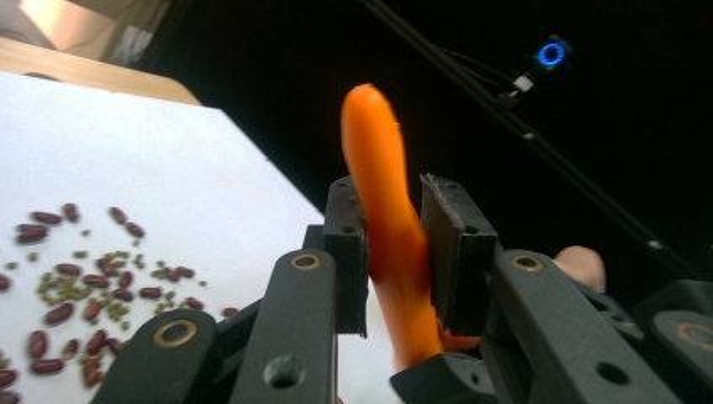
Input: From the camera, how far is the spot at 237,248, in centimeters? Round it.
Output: 38 cm
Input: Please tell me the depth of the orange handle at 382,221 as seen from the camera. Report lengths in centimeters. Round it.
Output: 9 cm
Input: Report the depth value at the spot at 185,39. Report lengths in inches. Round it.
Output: 51 in
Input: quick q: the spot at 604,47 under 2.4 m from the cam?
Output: yes
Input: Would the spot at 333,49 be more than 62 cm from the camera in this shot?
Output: yes
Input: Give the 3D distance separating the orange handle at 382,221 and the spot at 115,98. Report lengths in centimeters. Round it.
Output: 47 cm
